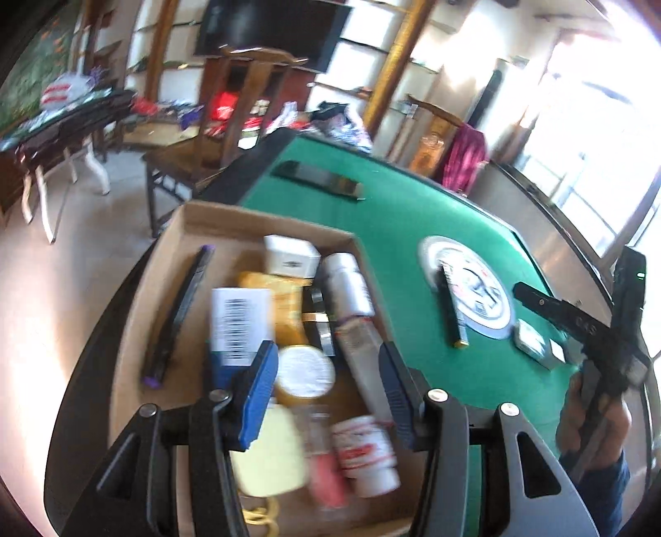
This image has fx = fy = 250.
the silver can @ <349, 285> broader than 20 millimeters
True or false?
True
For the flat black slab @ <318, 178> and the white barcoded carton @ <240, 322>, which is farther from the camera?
The flat black slab
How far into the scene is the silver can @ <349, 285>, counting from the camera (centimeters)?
Roughly 23.1 centimeters
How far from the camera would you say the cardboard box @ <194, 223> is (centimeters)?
Roughly 23.0 centimeters
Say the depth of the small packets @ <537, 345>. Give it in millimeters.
Roughly 300 millimeters
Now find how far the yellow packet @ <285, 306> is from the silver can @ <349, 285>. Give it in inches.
Roughly 2.7 inches
